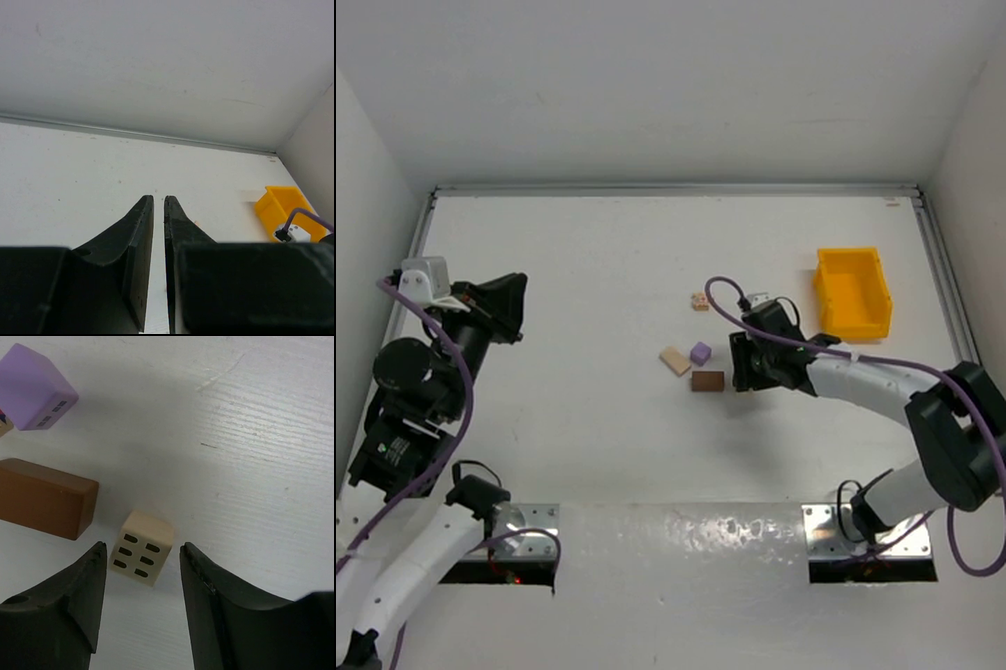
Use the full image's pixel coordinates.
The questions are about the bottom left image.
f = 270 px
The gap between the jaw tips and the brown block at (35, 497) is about six centimetres.
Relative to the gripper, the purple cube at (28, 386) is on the left.
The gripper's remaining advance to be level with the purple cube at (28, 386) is five centimetres.
